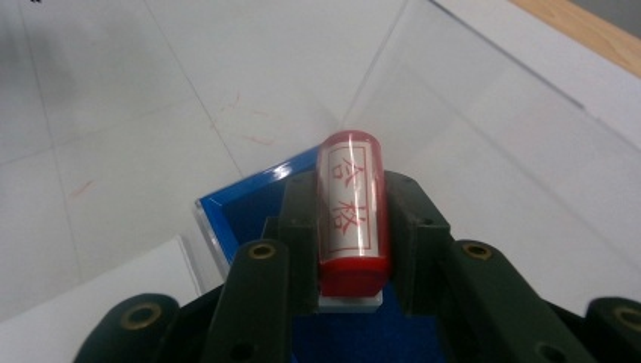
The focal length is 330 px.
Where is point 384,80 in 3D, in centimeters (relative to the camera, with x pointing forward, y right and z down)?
(18.7, 3.7, -5.7)

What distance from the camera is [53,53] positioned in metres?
0.246

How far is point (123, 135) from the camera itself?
0.207 metres

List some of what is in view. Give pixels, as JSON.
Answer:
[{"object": "clear printed label", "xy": [351, 207]}]

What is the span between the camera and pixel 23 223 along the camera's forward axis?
173mm

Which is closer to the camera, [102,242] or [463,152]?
[102,242]

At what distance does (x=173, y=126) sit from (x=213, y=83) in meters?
0.045

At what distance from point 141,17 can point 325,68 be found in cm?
16.6

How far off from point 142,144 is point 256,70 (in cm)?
9.6

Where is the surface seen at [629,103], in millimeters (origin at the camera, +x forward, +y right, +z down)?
(239, 226, -57)

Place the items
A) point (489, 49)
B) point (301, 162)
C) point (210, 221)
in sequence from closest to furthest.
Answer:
point (489, 49) → point (210, 221) → point (301, 162)

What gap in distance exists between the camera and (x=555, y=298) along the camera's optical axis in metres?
0.161

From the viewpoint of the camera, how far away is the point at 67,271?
16.0cm

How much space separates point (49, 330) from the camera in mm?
143

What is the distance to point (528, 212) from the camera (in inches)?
7.32

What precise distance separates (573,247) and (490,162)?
63 mm

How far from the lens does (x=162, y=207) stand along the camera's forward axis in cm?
18.0

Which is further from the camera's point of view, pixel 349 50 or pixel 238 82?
pixel 349 50
